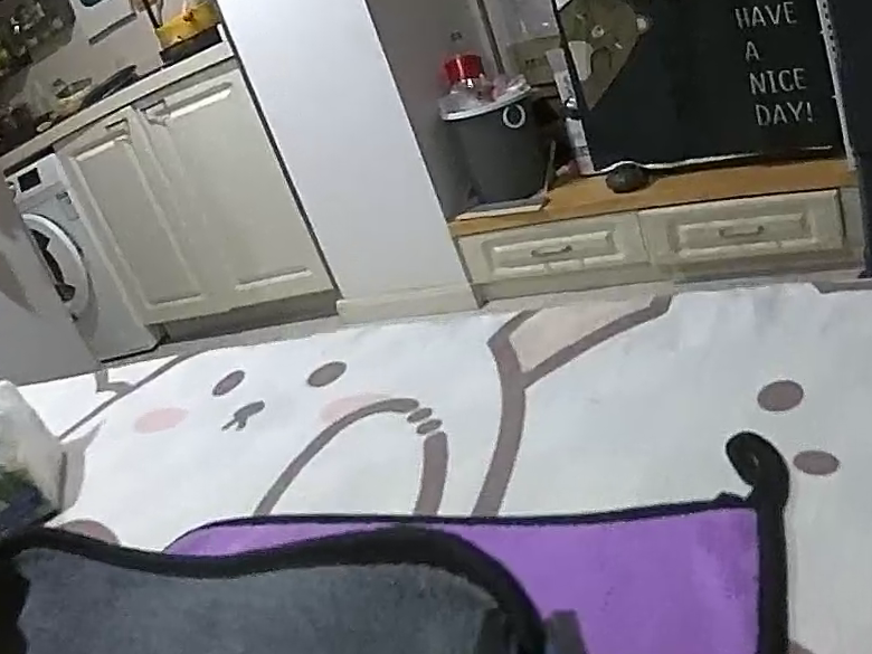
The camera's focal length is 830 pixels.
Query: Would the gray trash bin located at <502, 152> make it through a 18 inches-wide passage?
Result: yes
